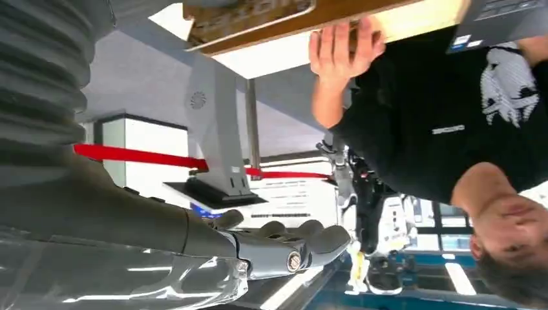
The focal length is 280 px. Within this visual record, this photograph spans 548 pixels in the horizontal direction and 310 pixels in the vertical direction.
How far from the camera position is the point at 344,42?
38.2 centimetres

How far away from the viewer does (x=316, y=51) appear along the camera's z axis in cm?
41.9

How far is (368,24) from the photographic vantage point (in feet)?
1.230

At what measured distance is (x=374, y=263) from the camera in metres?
1.927

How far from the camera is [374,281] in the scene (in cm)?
189.5

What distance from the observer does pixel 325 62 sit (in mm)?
422

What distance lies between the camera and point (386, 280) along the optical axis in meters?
1.899

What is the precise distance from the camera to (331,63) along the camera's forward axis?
0.423 meters
